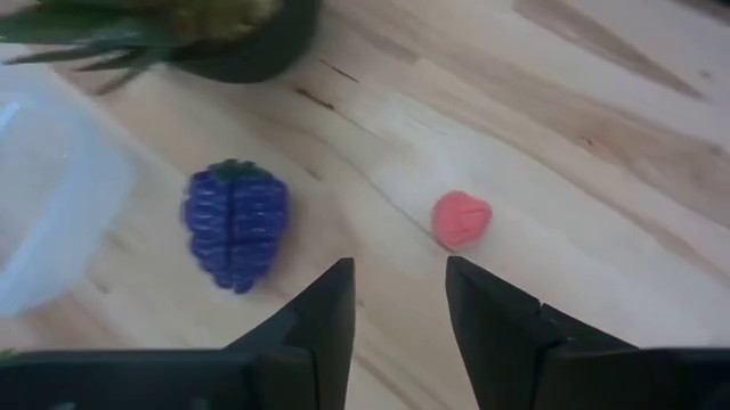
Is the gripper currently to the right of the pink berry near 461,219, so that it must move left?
No.
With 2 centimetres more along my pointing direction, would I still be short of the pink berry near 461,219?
Yes.
